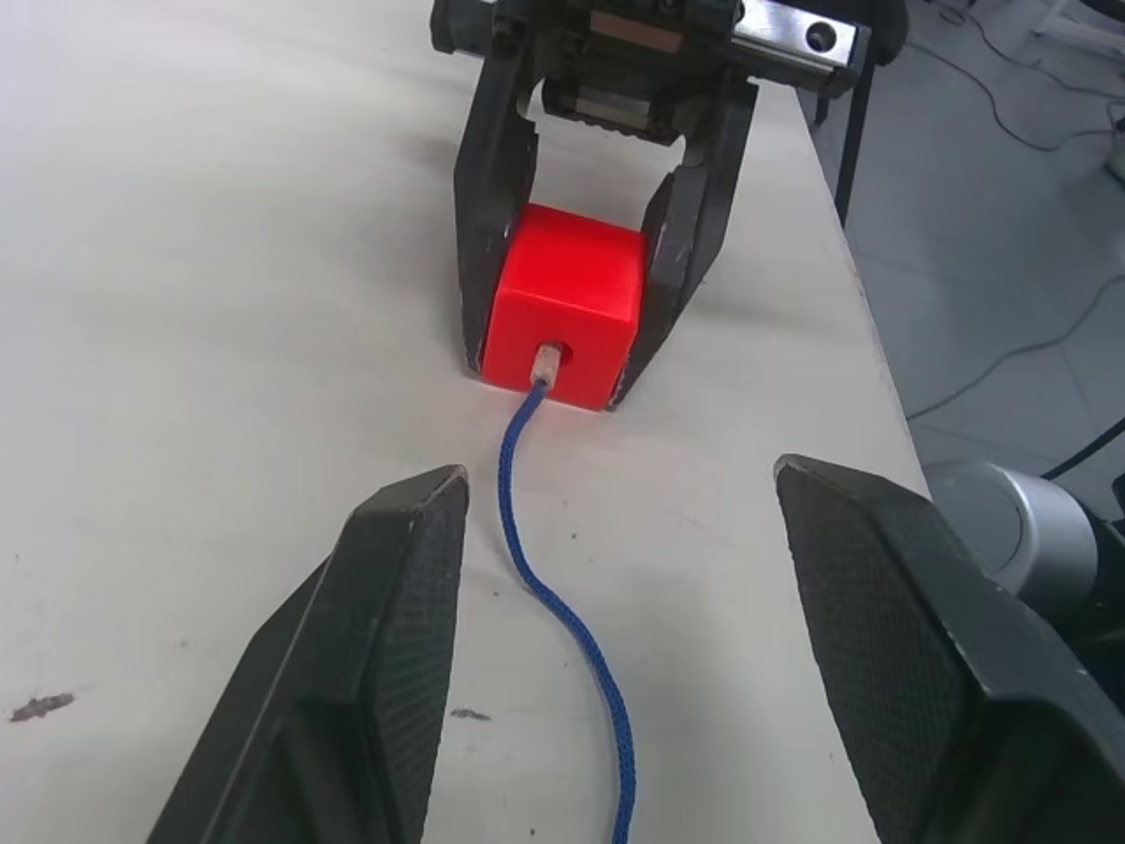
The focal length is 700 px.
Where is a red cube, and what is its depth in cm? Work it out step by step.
Pixel: (572, 280)
Edge pixels: (498, 290), (636, 325)
Span in pixels = √((636 - 498)² + (325 - 290)²) = 142 px
Physical span ≈ 2.8 cm
Distance from the camera = focal length · physical span / span in pixels = 700 · 2.8 / 142 = 13.8 cm
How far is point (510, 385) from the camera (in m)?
0.156
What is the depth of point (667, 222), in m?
0.145
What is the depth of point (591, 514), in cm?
14.2
